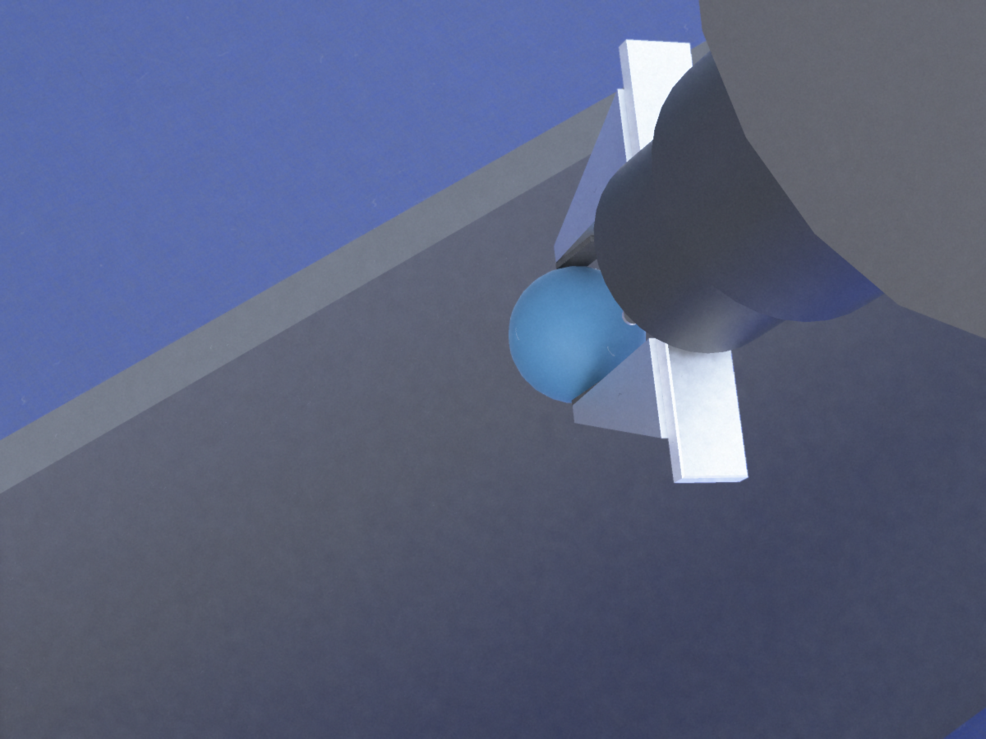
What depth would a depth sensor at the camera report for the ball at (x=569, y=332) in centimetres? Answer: 69.9 centimetres.
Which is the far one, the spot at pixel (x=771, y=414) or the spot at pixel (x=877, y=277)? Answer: The spot at pixel (x=771, y=414).
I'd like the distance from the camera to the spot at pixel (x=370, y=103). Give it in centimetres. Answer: 207.5 centimetres.
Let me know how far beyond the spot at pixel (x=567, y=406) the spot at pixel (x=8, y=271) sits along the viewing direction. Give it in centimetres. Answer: 90.1 centimetres.
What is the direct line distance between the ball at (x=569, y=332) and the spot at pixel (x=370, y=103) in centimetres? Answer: 139.8 centimetres.
